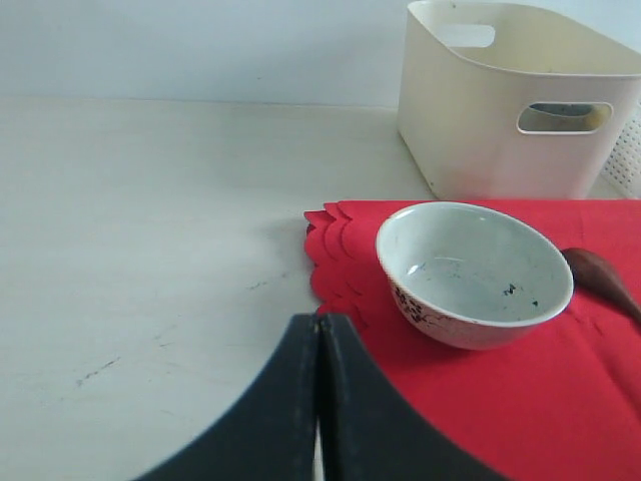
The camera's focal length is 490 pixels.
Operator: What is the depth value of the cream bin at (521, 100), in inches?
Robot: about 15.0 inches
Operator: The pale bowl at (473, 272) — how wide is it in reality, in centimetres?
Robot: about 10.9 centimetres
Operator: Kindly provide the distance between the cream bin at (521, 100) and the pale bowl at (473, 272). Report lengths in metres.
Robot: about 0.138 metres
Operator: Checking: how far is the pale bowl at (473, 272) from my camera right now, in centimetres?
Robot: about 35.6 centimetres
